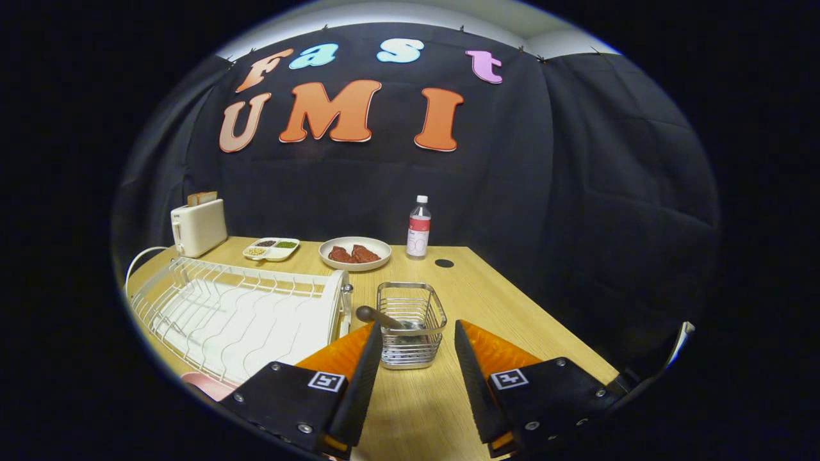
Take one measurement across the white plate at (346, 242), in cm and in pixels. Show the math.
Actual size ≈ 18.9 cm
Edges: (319, 253), (391, 253)
Apparent size = 391 - 319 = 72 px
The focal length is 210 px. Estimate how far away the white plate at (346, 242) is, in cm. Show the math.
Depth = focal length * actual size / apparent size = 210 * 18.9 / 72 = 55.1 cm
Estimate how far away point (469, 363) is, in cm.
9.1
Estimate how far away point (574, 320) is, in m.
0.559
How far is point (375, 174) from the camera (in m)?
0.640
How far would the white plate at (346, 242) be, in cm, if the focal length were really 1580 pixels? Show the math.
Depth = focal length * actual size / apparent size = 1580 * 18.9 / 72 = 414.7 cm
